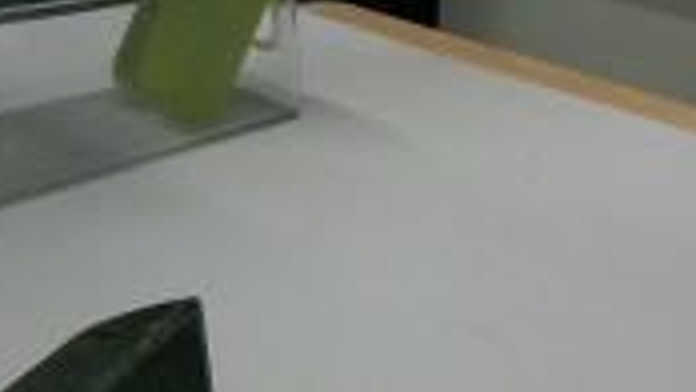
Checking: how far is the spot at (x=198, y=78) from my camera right now? Tell me briefly.
Roughly 0.417 meters.
the spot at (x=398, y=338) or the spot at (x=78, y=238) nearer to camera
Answer in a sentence.
The spot at (x=398, y=338) sits closer.
The spot at (x=526, y=74): how much farther than the spot at (x=506, y=294)? Tell me briefly.
Roughly 0.286 meters.
Estimate the camera's range to the spot at (x=354, y=210). Answer in a sentence.
The camera is 0.364 meters from the spot at (x=354, y=210).
Say the depth of the spot at (x=398, y=62). Answer in a sentence.
It's 0.547 meters away.
